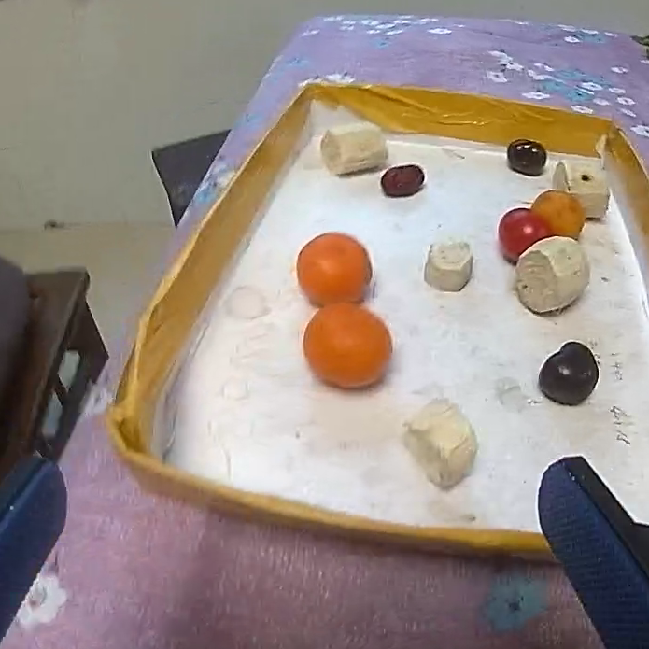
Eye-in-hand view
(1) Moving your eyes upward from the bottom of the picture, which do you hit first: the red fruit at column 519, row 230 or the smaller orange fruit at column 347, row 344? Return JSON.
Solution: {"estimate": "the smaller orange fruit"}
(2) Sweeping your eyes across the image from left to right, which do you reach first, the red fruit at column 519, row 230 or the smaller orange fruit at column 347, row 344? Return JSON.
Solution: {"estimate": "the smaller orange fruit"}
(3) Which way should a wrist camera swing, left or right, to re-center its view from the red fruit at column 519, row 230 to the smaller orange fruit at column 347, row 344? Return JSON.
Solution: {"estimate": "left"}
